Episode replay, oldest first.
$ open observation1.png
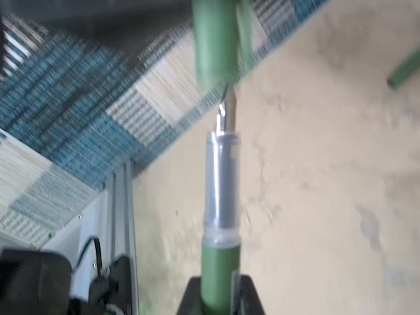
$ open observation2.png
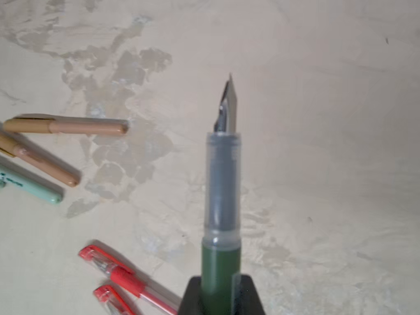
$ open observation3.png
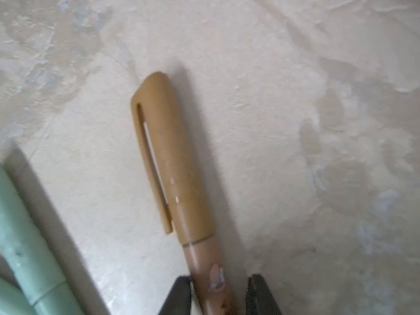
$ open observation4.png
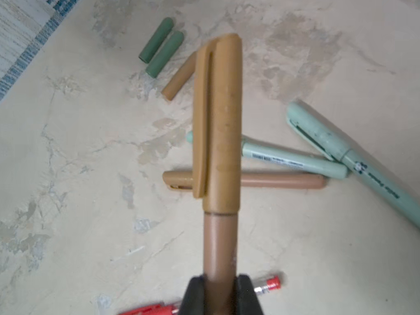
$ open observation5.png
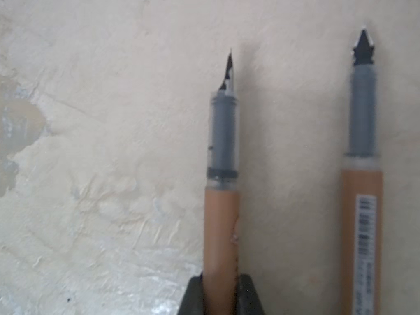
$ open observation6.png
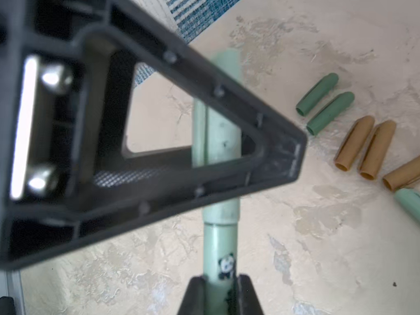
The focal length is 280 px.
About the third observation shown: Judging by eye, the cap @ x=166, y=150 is 9.9 cm from the camera.
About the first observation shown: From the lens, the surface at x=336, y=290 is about 22.1 cm away.
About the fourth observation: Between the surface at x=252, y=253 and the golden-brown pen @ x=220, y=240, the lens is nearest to the golden-brown pen @ x=220, y=240.
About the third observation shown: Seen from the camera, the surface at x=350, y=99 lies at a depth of 9.7 cm.
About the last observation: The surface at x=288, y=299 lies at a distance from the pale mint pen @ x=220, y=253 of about 18.1 cm.
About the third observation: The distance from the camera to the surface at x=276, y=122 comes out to 10.2 cm.
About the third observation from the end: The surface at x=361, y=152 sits 20.2 cm from the camera.
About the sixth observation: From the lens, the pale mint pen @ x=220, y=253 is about 8.8 cm away.
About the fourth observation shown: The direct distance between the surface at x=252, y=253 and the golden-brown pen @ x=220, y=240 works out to 13.6 cm.
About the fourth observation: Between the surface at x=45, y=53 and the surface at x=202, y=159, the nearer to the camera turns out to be the surface at x=202, y=159.
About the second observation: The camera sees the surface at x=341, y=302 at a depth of 19.7 cm.
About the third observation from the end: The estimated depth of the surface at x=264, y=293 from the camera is 20.3 cm.
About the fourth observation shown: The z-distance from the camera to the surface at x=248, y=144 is 23.1 cm.
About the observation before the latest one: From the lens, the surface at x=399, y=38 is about 9.0 cm away.
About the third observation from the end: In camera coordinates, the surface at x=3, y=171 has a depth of 38.7 cm.
